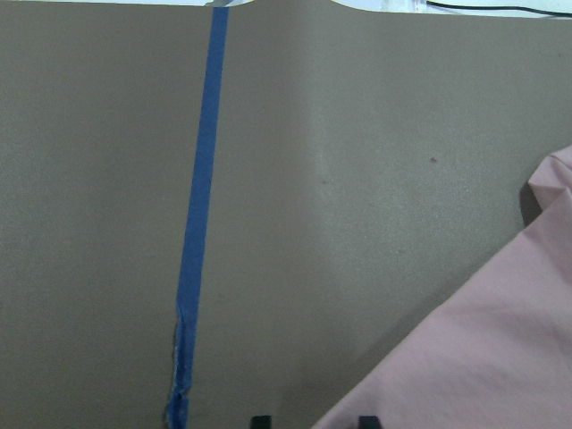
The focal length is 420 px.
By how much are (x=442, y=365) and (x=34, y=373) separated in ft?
0.551

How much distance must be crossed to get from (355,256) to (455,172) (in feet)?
0.243

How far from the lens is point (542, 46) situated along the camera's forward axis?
264mm

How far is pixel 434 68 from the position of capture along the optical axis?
0.829 feet

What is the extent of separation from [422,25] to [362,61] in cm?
5.4

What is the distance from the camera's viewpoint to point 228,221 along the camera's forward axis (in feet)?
0.661

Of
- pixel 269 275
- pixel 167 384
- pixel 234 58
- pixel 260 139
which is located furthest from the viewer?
pixel 234 58

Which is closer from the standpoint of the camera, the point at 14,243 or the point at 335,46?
the point at 14,243

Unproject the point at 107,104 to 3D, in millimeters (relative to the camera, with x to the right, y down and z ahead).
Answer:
(-100, -63, 232)

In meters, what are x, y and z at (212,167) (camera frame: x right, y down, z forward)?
(-0.038, -0.026, 0.215)

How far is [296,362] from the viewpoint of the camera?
173 millimetres

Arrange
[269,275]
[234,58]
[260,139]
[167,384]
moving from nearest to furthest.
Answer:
[167,384]
[269,275]
[260,139]
[234,58]

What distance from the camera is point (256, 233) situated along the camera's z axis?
0.653 ft

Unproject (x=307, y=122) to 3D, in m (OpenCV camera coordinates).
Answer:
(0.012, -0.052, 0.230)

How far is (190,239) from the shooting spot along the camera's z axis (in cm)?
19.7

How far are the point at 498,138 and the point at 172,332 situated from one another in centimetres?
19.7

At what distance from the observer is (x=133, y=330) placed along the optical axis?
177 millimetres

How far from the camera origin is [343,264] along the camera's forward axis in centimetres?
19.3

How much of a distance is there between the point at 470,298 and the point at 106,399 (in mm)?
159

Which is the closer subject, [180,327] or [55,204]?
[180,327]

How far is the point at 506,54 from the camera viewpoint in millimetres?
260

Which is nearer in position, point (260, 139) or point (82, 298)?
point (82, 298)
